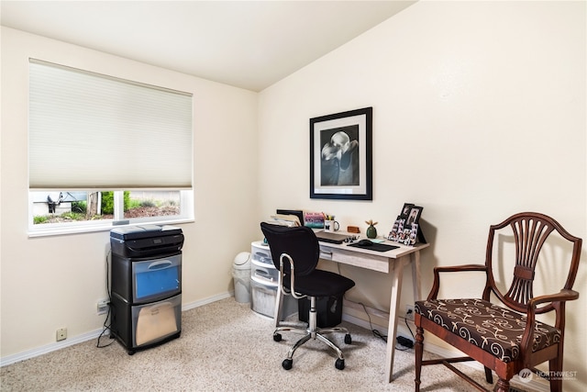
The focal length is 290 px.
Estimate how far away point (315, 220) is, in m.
2.896
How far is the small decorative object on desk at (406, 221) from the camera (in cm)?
225.4
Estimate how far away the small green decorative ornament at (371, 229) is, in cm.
248.6
